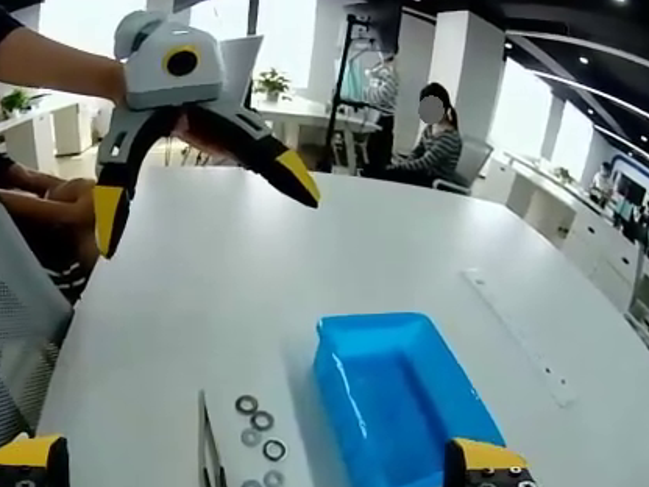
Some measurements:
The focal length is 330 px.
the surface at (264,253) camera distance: 459 mm
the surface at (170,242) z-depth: 437 mm
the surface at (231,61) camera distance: 877 mm
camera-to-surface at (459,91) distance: 3727 mm
